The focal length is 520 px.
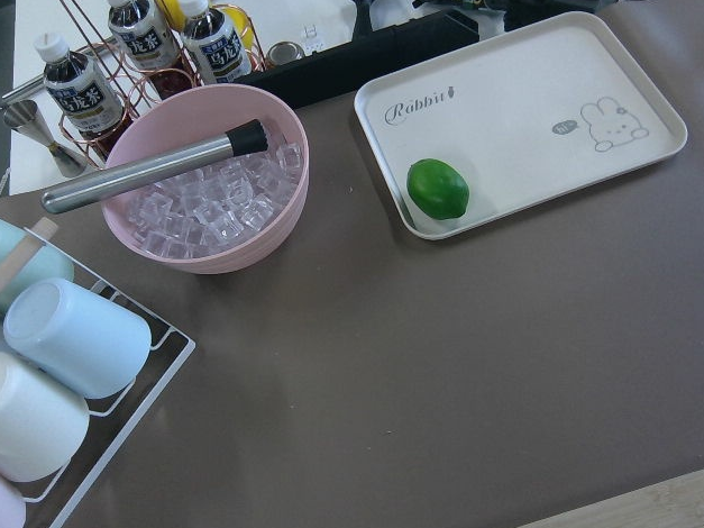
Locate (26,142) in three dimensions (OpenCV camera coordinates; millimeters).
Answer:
(-466, -174, 748)

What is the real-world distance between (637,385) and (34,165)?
77.0cm

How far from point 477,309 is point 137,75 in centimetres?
59.0

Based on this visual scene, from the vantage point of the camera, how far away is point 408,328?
1.617ft

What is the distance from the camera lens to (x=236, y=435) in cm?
47.0

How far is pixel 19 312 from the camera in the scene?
15.02 inches

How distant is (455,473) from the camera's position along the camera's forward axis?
1.417 ft

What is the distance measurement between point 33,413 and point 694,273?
56.2 cm

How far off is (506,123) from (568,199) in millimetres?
114

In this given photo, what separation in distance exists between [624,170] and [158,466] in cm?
53.0

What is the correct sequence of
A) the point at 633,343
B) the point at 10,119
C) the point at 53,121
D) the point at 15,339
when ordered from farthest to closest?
the point at 53,121 > the point at 10,119 > the point at 633,343 > the point at 15,339

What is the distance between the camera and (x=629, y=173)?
0.533 metres

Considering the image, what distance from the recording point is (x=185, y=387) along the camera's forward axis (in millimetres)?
496

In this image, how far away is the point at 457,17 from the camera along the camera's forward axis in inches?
24.84

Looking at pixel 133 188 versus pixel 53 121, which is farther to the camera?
pixel 53 121

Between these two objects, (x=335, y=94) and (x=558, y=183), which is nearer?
(x=558, y=183)

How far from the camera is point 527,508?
413 mm

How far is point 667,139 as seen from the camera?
1.782ft

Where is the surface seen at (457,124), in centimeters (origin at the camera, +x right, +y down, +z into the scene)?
(11.8, -15.7, 58.7)

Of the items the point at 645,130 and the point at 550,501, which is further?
the point at 645,130

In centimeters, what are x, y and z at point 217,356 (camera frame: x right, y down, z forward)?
(-13.1, 9.0, 50.6)

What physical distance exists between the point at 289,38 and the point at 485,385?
0.570 meters

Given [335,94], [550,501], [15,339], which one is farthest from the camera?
[335,94]
